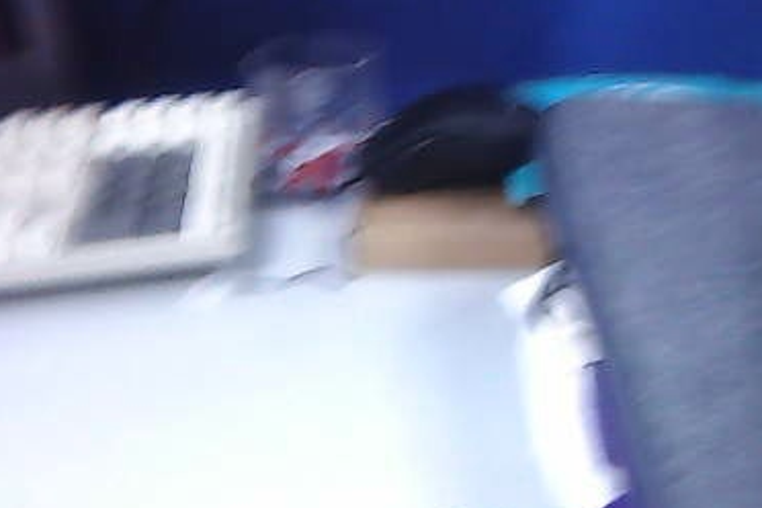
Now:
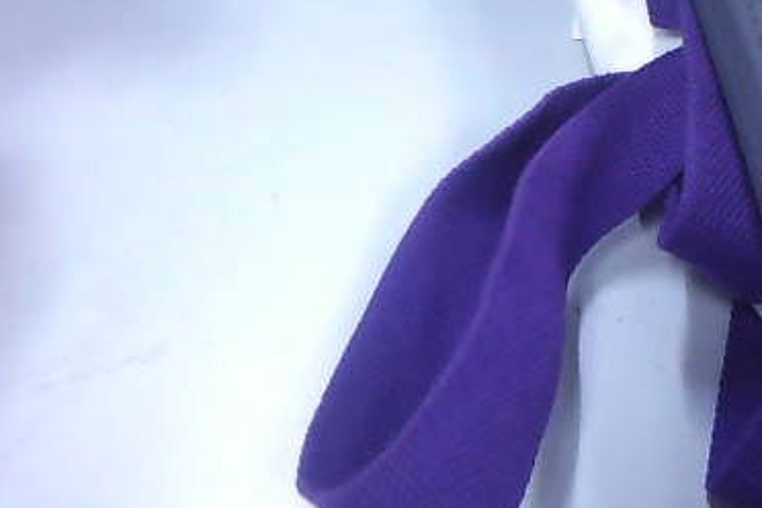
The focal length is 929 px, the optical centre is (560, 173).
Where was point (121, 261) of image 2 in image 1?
out of view
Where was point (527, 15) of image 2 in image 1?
[494, 428]
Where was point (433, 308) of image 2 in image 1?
out of view
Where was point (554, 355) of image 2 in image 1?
out of view
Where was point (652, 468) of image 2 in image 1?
out of view
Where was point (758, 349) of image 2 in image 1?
out of view
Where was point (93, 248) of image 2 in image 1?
out of view
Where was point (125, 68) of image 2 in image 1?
out of view
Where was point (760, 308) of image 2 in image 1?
out of view
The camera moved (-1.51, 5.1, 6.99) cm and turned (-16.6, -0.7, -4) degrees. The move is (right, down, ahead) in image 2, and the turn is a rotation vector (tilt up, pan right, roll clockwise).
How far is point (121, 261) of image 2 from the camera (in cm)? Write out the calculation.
In image 1: out of view, so can't triangulate
Depth by eye ≈ 26.8 cm
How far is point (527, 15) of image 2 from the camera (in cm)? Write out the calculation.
In image 1: (494, 428)
Lens distortion: small
Corrected for the turn = (494, 428) rotated by (16.6, 0.7, 4) degrees = (500, 148)
Shift in y = 148 - 15 = 133 px
Pixels from centre = 148 - 173 = -25 px
Depth = (focal length × move down - pixels from centre × move ahead) / shift = (929 × 5.1 - (-25) × 6.99) / 133 = (4737.9 - (-174.75)) / 133 = 4912.65 / 133 = 36.9 cm
